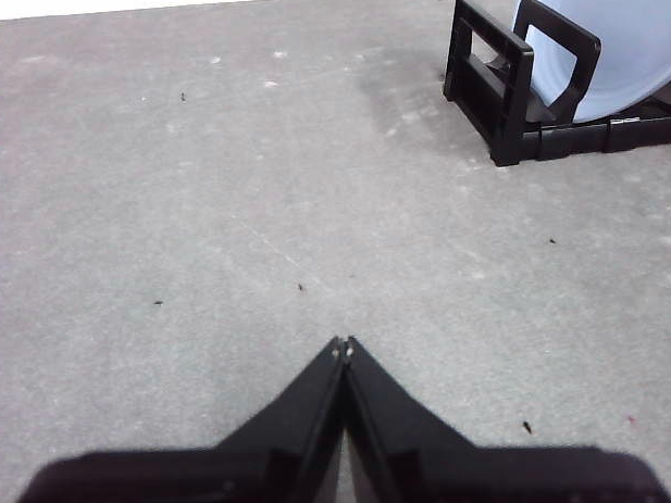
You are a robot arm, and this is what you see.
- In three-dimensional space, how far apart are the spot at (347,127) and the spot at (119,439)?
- 10.8in
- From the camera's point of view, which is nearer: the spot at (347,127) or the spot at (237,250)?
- the spot at (237,250)
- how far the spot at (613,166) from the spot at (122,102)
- 15.4in
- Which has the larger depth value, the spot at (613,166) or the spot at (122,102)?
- the spot at (122,102)
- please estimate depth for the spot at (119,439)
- 7.9in
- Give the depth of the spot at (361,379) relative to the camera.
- 4.1in
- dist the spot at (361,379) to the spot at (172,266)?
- 7.8in
